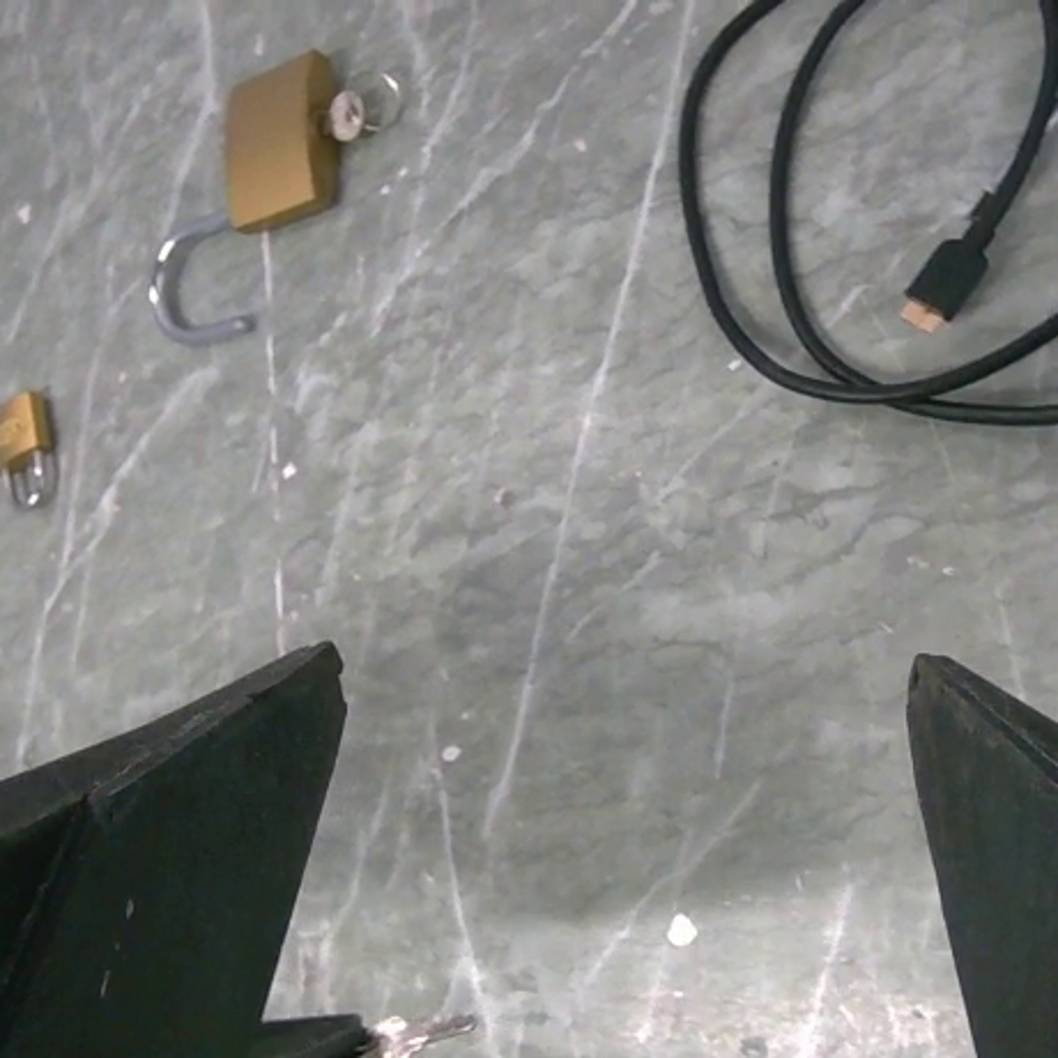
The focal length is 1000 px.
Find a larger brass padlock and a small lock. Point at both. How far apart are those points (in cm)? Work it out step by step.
Larger brass padlock: pixel (297, 116), depth ≈ 40.8 cm
Small lock: pixel (19, 424), depth ≈ 49.3 cm
Gap across the image ≈ 20.6 cm
Depth gap = 49.3 - 40.8 = 8.5 cm
Total distance = √(gap across the image² + depth gap²) = √(20.6² + 8.5²) = 22.3 cm
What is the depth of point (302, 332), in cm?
42.0
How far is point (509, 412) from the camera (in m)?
0.37
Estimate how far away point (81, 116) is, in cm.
51.0
